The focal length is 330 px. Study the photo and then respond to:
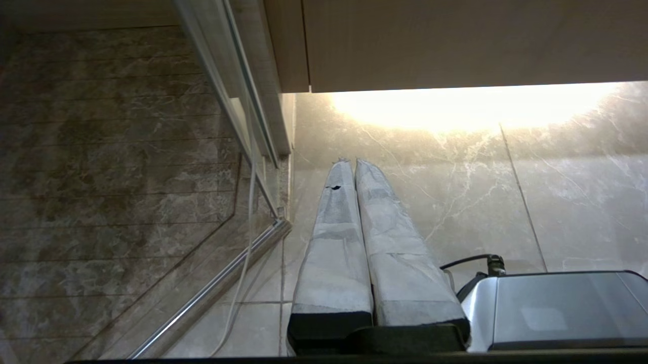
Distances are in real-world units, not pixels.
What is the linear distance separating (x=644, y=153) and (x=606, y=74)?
0.31 meters

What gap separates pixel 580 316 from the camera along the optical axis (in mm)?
444

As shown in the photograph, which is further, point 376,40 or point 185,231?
point 185,231

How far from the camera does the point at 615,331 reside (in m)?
0.44

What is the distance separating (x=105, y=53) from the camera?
920mm

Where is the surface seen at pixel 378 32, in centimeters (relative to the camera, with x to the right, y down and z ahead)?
(9.3, -25.2, 54.1)

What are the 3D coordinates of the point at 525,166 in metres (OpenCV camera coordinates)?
(0.500, -0.048, 0.804)

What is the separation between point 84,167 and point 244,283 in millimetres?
468

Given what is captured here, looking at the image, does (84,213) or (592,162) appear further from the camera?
(592,162)

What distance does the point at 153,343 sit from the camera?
0.58m

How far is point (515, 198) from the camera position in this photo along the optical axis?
2.509ft

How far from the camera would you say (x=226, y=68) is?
15.08 inches

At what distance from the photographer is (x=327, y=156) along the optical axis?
82.1cm

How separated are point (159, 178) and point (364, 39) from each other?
21.08 inches

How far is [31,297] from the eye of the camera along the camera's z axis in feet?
2.05

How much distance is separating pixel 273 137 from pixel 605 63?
674 millimetres

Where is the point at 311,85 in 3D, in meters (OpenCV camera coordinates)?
(-0.022, -0.196, 0.645)

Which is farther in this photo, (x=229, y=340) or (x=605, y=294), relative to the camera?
(x=229, y=340)

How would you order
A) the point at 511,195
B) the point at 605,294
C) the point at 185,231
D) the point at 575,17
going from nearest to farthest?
the point at 605,294
the point at 575,17
the point at 185,231
the point at 511,195

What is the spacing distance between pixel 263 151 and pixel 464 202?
1.557 ft

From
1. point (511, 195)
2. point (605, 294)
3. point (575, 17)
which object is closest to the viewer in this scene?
point (605, 294)

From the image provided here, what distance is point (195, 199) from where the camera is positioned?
0.73 metres

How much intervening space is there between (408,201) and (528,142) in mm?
362
